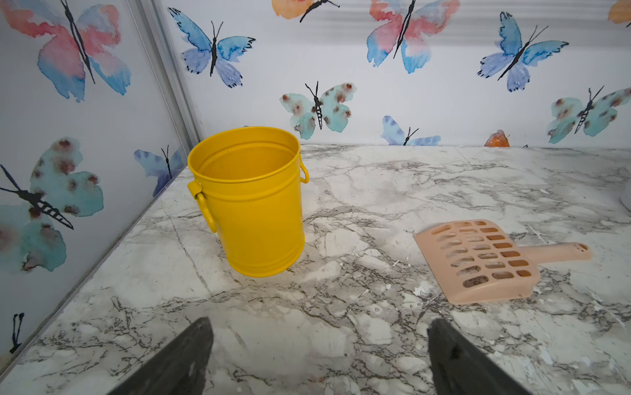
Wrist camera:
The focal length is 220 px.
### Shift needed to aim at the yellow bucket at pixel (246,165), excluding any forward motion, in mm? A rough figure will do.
Left by 78 mm / up by 12 mm

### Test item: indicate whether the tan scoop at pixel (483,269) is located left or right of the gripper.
Right

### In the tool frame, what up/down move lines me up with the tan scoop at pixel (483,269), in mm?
Down by 65 mm

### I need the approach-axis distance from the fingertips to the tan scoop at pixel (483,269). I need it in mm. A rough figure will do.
~103 mm

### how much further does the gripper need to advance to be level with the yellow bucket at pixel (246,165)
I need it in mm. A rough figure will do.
~168 mm

